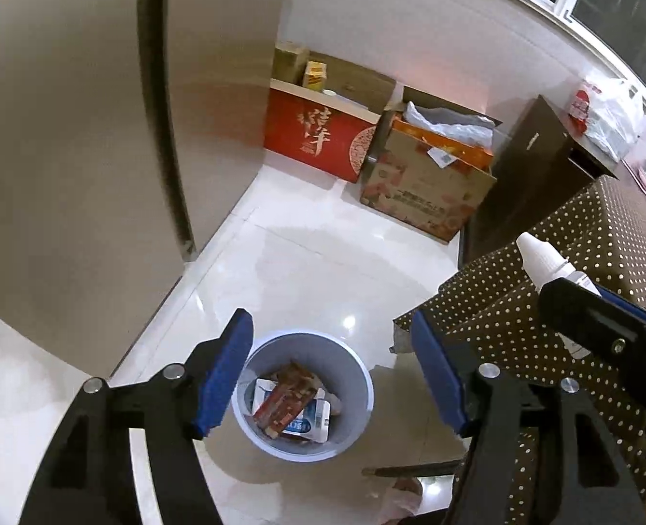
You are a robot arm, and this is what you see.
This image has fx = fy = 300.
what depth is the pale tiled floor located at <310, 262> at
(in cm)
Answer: 92.1 centimeters
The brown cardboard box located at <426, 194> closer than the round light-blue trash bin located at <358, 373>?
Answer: No
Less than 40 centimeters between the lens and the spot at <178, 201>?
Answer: No
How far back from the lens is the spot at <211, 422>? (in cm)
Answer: 7.1 centimeters
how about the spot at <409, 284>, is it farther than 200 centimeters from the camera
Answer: No
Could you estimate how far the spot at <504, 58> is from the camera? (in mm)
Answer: 711 millimeters
